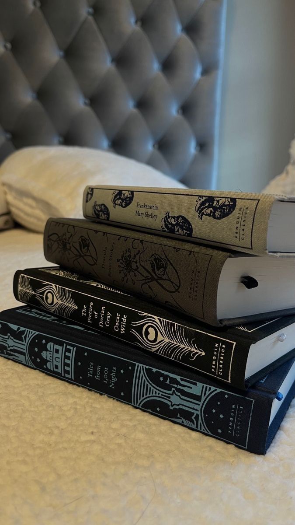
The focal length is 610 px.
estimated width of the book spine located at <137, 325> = 1.2 inches
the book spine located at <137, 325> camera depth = 18.5 inches
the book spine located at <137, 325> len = 7.5 inches
